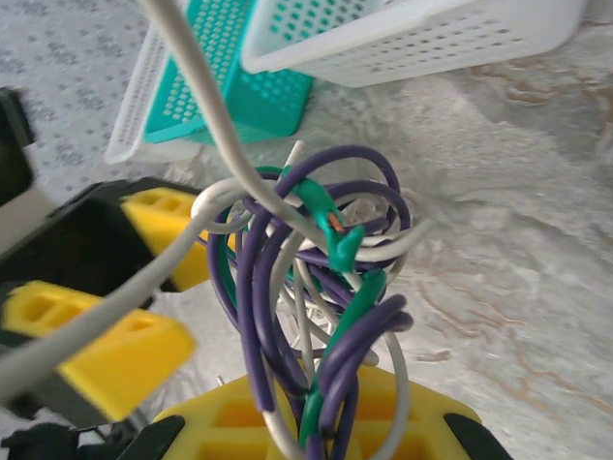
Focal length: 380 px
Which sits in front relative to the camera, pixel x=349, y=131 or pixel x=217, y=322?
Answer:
Pixel x=349, y=131.
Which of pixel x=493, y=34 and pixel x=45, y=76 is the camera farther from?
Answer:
Pixel x=45, y=76.
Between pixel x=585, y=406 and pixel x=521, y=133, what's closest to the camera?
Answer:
Pixel x=585, y=406.
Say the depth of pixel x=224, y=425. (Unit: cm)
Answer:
6.5 centimetres.
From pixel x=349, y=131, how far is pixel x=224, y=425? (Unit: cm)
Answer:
32.4 centimetres.
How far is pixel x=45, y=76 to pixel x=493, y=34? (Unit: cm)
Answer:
76.3 centimetres.
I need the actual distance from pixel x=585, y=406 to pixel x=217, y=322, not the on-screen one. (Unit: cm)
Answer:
35.4 centimetres.
